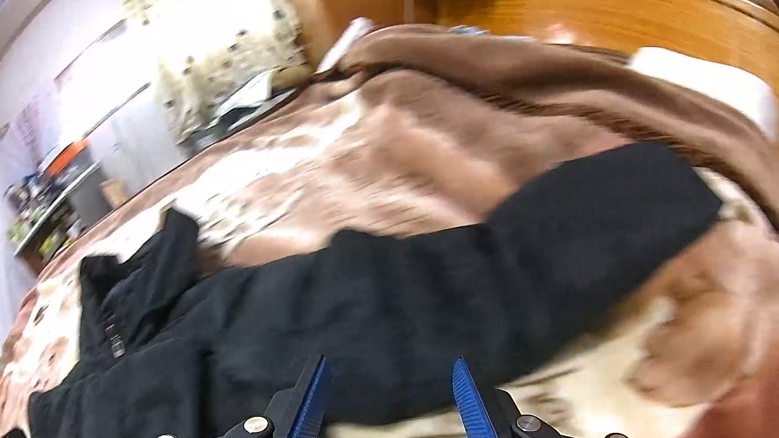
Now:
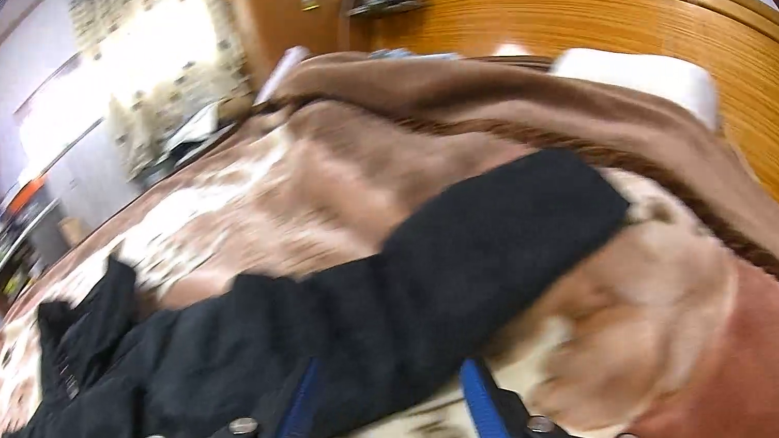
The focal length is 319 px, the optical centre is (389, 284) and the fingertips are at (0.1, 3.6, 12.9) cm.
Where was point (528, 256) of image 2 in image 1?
[641, 238]
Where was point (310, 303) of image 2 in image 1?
[419, 266]
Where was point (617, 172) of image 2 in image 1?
[706, 172]
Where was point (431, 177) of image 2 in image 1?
[533, 154]
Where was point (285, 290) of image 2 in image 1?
[392, 250]
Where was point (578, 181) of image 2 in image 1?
[678, 174]
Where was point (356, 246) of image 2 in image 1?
[455, 213]
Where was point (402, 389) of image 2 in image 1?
[517, 358]
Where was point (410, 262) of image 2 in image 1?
[523, 233]
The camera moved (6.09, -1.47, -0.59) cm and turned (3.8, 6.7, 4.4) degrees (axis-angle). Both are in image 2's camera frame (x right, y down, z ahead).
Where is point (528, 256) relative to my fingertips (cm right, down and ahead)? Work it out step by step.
Match in image 1: (641, 238)
Lens distortion: too large to triangulate
Depth by eye ≈ 19.9 cm
Right of the camera ≈ 9.3 cm
Down from the camera ≈ -1.9 cm
From the fingertips = (right, down, depth) - fingertips = (9.3, -1.9, 19.9) - (0.1, 3.6, 12.9) = (9.2, -5.5, 7.0) cm
Would closing now pinch that exact spot? no
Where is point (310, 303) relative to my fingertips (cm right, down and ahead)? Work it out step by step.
Match in image 1: (419, 266)
Lens distortion: small
Without the rotation = (419, 266) rotated by (-3.8, -6.7, -4.4) degrees = (381, 286)
Disparity in x = 381 - 310 = 71 px
Pixels from centre = 381 - 389 = -8 px
Depth = (focal length * move right - pixels from centre * move ahead) / disparity = (319 * 6.09 - (-8) * (-0.59)) / 71 = (1942.71 - 4.72) / 71 = 1937.99 / 71 = 27.3 cm
Right of the camera ≈ -6.9 cm
Down from the camera ≈ 1.7 cm
From the fingertips = (right, down, depth) - fingertips = (-6.9, 1.7, 27.3) - (0.1, 3.6, 12.9) = (-7.0, -1.9, 14.4) cm
Would closing now pinch that exact spot? no
